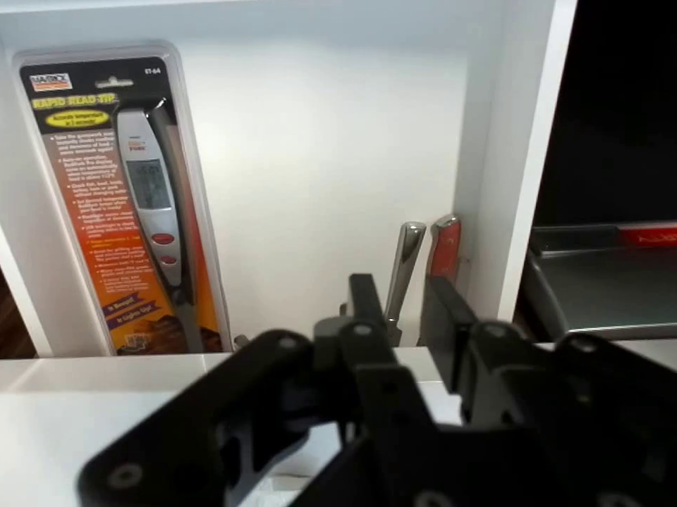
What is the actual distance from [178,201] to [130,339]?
0.17m

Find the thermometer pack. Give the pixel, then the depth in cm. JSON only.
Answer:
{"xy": [104, 210], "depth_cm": 42.7}

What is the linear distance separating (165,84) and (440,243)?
0.880 ft

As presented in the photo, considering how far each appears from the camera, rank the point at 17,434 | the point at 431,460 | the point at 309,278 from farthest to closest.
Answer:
the point at 309,278 → the point at 17,434 → the point at 431,460

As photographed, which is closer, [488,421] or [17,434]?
[488,421]

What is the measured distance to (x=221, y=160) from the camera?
0.42 metres

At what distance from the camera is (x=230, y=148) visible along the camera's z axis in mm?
420

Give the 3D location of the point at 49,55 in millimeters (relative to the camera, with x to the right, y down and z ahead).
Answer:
(-210, -144, 362)

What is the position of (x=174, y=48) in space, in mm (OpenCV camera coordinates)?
(-120, -151, 372)

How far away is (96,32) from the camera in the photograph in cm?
36.5

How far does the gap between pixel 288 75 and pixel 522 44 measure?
16.5 centimetres

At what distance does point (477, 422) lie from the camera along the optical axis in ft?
0.41

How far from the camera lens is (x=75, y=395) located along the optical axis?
0.37 metres

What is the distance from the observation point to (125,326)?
499 mm

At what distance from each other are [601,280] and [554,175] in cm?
20.1

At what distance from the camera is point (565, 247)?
528mm

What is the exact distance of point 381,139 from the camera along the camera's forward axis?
42.7 cm

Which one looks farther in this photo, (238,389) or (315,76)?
(315,76)
